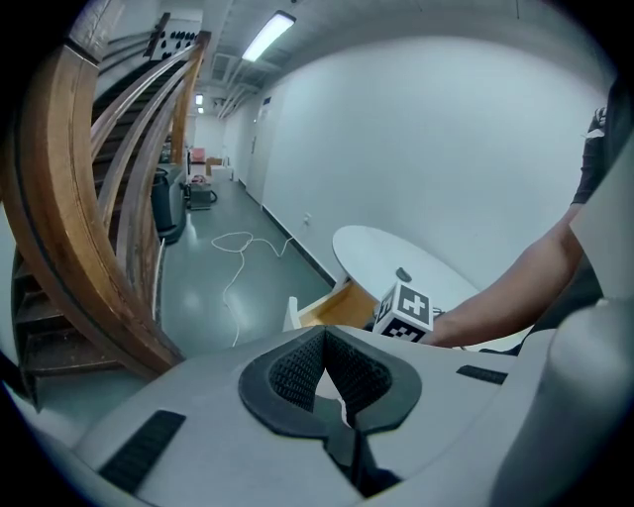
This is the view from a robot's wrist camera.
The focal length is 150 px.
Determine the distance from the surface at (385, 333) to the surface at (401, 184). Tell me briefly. ~88.8 cm
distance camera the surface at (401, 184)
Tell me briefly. Around 78.8 cm.
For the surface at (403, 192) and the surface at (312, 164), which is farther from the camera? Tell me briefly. The farther one is the surface at (312, 164).
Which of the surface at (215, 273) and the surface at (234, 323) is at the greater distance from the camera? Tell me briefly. I'd go with the surface at (215, 273).
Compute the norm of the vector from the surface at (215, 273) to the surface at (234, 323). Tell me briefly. It comes to 49.6 cm.
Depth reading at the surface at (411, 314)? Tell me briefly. Approximately 17.0 cm.
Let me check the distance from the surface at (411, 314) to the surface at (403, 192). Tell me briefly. ~84.3 cm
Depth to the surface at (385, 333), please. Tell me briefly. Looks like 18.3 cm.
